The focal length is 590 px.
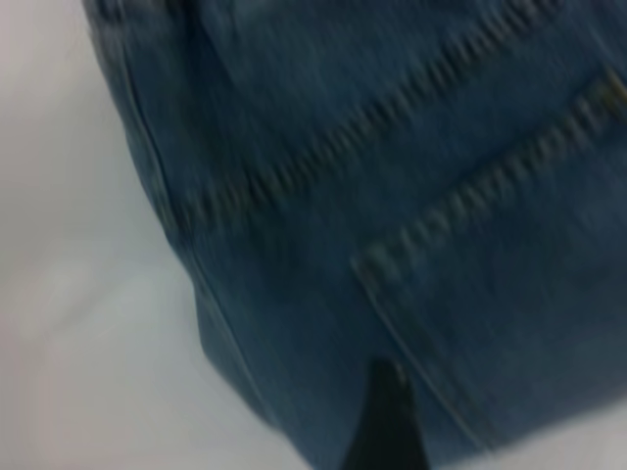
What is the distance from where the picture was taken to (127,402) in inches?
11.14

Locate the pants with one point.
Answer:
[392, 196]

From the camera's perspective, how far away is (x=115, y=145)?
276mm

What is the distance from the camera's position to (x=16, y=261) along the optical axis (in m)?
0.284

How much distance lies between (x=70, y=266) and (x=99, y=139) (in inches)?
2.42

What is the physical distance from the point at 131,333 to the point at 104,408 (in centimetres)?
3.9

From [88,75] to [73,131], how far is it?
1.04 inches

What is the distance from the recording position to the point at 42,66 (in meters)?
0.277

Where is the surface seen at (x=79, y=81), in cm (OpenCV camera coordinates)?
(-10.5, -7.3, 27.6)

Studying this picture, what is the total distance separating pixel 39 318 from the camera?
28.5cm

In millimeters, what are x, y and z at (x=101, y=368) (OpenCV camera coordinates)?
(-98, 60, 283)

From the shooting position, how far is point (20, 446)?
0.289m

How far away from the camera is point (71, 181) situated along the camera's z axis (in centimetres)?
27.9

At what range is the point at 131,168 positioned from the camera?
0.275m

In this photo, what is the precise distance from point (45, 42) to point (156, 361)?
156 mm
